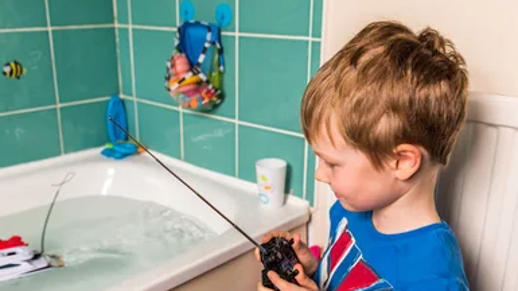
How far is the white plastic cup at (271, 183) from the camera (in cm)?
130.5
